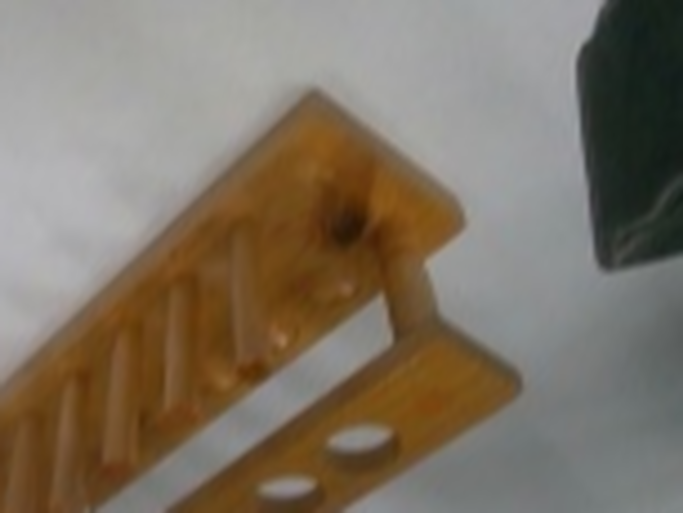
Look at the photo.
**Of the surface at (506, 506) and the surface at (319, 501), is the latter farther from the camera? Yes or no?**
no

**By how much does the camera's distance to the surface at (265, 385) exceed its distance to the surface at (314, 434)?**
11.3 centimeters

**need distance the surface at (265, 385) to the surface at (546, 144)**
14.0 centimeters

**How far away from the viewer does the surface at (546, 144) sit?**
31.8 centimeters

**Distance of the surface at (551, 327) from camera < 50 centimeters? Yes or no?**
yes

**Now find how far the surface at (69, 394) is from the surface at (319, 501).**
10.1 centimeters

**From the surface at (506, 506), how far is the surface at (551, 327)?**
12.1 centimeters

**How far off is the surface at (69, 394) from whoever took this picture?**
33.1 centimeters

